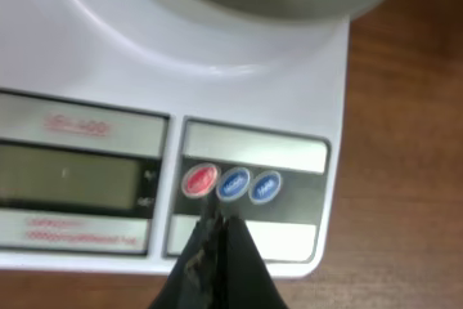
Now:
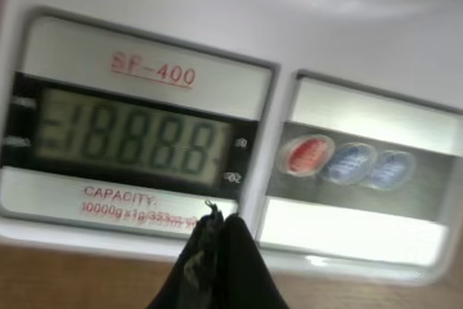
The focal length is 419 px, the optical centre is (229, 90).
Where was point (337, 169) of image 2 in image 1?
[225, 189]
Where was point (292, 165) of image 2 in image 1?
[190, 188]
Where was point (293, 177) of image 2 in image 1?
[192, 197]
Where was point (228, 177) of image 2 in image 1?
[140, 201]
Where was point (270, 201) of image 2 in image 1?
[176, 218]
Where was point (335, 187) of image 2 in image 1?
[224, 203]
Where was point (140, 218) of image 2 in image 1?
[74, 238]
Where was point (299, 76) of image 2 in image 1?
[187, 121]
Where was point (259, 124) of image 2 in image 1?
[161, 159]
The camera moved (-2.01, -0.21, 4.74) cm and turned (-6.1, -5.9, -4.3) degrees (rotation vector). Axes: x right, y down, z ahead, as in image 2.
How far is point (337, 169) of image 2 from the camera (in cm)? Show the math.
Same point in image 1: (225, 189)
Lens distortion: small
With the camera's turn undone = (225, 189) rotated by (6.1, 5.9, 4.3) degrees = (262, 144)
Disparity in x = 262 - 337 = -75 px
Pixels from centre = 262 - 229 = 33 px
Depth = (focal length * move right - pixels from centre * move ahead) / disparity = (419 * (-2.01) - 33 * 4.74) / (-75) = (-842.19 - 156.42) / (-75) = -998.61 / (-75) = 13.3 cm
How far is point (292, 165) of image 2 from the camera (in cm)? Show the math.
Same point in image 1: (190, 188)
Lens distortion: small
With the camera's turn undone = (190, 188) rotated by (6.1, 5.9, 4.3) degrees = (228, 140)
Disparity in x = 228 - 292 = -64 px
Pixels from centre = 228 - 229 = -1 px
Depth = (focal length * move right - pixels from centre * move ahead) / disparity = (419 * (-2.01) - (-1) * 4.74) / (-64) = (-842.19 - (-4.74)) / (-64) = -837.45 / (-64) = 13.1 cm
